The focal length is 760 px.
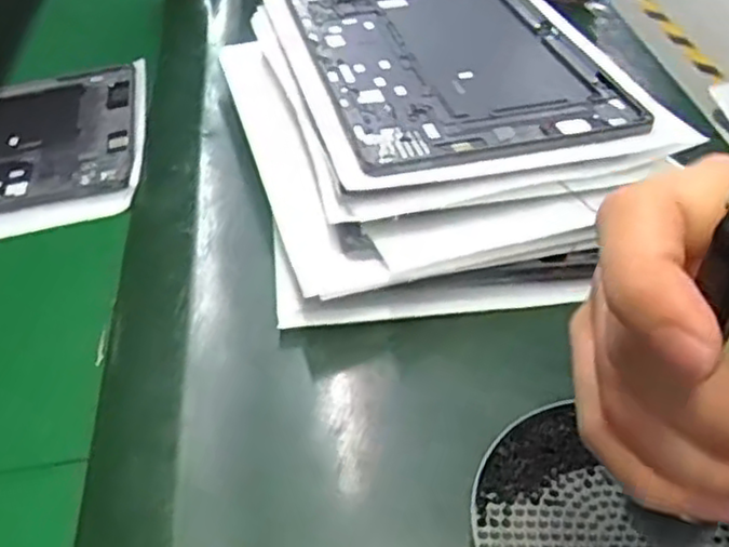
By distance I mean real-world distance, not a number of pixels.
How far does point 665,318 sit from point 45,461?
0.974 ft

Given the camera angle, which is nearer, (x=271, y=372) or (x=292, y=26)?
(x=271, y=372)

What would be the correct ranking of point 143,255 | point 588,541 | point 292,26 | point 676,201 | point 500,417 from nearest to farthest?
point 676,201 < point 588,541 < point 500,417 < point 143,255 < point 292,26

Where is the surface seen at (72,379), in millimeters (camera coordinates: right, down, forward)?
(-150, 54, 395)

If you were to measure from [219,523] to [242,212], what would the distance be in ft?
0.60

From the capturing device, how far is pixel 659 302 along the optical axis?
6.67 inches

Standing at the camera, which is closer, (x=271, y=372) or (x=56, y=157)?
(x=271, y=372)

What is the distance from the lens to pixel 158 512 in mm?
325

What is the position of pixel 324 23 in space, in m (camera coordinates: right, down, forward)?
(-0.028, -0.175, 0.521)

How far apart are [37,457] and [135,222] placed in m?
0.17

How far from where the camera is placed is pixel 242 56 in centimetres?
55.1

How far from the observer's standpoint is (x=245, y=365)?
1.240 feet

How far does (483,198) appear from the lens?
0.40 meters

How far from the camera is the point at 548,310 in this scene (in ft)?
1.32

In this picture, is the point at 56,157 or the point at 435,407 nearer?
the point at 435,407

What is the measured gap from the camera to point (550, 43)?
496 mm

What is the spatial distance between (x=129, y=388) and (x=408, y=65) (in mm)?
255

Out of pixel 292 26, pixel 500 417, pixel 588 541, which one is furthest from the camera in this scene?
pixel 292 26

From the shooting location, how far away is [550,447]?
33.4cm

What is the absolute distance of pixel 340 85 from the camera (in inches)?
18.07

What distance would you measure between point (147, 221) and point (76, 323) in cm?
8.7

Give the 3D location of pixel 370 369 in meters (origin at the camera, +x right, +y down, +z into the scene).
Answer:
(0.003, 0.046, 0.377)

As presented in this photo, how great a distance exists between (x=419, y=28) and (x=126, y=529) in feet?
1.17
